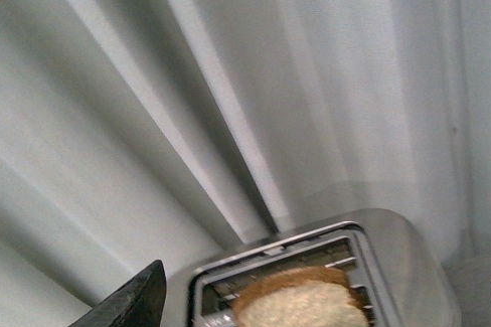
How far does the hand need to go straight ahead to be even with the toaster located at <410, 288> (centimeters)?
14.1 centimeters

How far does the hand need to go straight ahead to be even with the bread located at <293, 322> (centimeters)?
12.8 centimeters

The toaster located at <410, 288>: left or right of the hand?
right

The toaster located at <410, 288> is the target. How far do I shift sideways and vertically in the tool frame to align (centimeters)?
8.1 centimeters right; 14.6 centimeters down

